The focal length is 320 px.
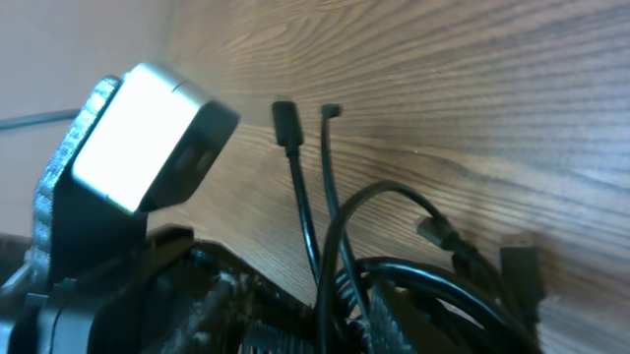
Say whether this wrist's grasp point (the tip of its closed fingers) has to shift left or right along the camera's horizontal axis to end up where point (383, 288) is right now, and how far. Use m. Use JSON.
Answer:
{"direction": "right", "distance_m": 0.019}

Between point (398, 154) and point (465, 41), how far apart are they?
0.088 metres

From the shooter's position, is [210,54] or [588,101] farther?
[210,54]

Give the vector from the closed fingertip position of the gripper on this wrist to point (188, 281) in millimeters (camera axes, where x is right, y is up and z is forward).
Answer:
(-40, 0, 9)

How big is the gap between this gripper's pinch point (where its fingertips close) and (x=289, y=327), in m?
0.024

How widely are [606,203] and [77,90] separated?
32.54 inches

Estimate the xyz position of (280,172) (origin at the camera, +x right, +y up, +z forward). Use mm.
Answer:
(-35, 3, 351)

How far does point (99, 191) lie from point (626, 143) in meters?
0.218

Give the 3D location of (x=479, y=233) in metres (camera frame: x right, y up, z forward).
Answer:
(0.102, -0.035, 0.194)

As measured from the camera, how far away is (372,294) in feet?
0.277

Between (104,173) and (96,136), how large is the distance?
1.1 cm

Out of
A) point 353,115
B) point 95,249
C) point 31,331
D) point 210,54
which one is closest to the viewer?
point 31,331

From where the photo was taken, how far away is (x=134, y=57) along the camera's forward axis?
0.707 metres

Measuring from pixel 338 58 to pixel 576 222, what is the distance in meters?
0.222

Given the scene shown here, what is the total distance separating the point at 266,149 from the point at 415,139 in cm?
19.3

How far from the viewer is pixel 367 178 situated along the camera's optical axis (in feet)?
0.854

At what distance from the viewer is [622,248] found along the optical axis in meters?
0.147

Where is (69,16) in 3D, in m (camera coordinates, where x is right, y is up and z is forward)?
(-0.483, 0.317, 0.629)

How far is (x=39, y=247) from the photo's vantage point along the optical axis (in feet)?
0.301

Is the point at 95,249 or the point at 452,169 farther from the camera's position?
the point at 452,169

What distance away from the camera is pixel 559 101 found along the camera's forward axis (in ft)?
0.557

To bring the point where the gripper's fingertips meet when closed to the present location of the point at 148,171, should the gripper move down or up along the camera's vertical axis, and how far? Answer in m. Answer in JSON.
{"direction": "up", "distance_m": 0.036}

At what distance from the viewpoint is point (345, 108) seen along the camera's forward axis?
287 mm

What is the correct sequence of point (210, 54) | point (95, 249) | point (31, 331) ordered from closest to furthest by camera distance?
point (31, 331) → point (95, 249) → point (210, 54)

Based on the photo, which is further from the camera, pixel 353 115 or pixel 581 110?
pixel 353 115

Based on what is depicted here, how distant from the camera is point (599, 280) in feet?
0.498

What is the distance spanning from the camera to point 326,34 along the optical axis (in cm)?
31.4
